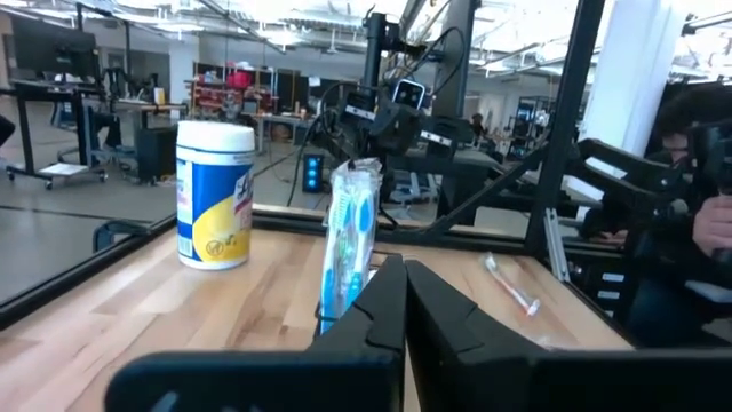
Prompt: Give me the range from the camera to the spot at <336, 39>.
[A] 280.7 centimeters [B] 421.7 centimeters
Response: B

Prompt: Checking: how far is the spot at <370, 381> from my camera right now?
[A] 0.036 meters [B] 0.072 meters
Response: A

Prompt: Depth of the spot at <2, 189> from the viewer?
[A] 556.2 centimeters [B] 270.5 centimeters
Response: B

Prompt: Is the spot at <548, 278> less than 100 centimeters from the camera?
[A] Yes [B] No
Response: A

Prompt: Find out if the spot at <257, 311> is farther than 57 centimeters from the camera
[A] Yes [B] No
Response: B

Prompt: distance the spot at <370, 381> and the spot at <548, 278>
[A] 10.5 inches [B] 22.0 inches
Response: B

